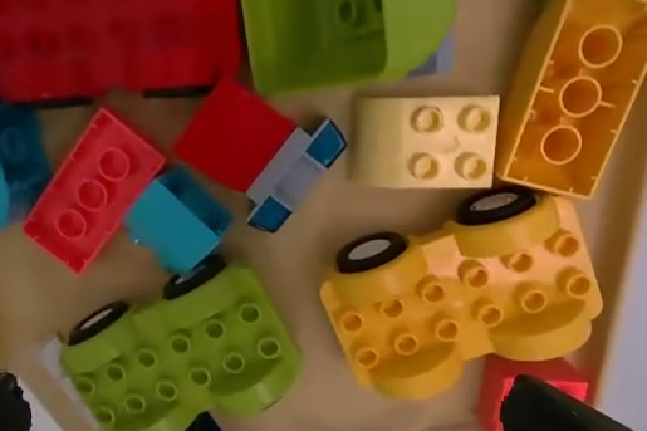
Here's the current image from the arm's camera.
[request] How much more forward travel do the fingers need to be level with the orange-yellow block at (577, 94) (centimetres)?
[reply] Approximately 9.5cm
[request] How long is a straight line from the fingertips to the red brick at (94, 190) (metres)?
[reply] Approximately 0.131m
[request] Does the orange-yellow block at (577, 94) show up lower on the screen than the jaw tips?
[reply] No
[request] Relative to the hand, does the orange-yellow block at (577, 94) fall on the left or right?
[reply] Right
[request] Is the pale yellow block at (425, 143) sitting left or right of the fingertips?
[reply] Right
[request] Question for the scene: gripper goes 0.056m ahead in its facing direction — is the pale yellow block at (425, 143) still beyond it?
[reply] Yes
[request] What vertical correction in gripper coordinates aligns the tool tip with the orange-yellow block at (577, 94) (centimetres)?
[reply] Up 4.0cm
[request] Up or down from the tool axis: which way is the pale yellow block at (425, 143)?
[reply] Up
